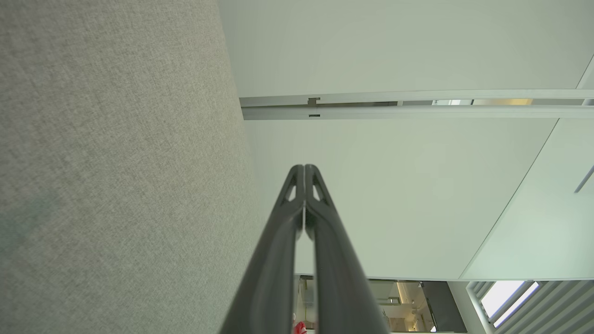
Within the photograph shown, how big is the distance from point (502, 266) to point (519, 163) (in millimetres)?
603

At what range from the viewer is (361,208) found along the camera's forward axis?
91.2 centimetres

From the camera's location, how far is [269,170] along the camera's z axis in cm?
84.3

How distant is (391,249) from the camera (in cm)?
102.3

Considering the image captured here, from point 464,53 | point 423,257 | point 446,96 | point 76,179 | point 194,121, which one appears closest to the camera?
point 76,179

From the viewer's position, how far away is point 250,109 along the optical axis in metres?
0.723

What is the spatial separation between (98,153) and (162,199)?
69 mm

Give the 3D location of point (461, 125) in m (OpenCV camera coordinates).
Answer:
(0.489, -0.095, 0.671)

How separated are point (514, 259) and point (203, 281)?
4.382 feet

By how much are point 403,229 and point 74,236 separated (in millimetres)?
1040

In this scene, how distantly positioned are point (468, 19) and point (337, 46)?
0.312 m

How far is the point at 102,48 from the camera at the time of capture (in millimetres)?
140

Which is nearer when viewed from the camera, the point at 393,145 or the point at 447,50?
the point at 447,50

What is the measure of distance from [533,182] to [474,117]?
37.3 centimetres

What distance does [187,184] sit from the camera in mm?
229

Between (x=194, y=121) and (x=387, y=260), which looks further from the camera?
(x=387, y=260)

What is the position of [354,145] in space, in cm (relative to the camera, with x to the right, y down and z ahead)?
(18.5, -4.0, 75.0)

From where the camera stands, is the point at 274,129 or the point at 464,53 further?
the point at 274,129

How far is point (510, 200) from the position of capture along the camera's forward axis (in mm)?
811

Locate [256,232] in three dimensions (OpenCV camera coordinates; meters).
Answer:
(-0.085, 0.151, 0.452)

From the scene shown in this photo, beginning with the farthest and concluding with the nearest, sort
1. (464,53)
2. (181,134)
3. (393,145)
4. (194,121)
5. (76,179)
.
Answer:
(393,145) > (464,53) > (194,121) > (181,134) > (76,179)

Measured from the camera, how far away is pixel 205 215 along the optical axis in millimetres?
263

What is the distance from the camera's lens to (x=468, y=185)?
79.0cm
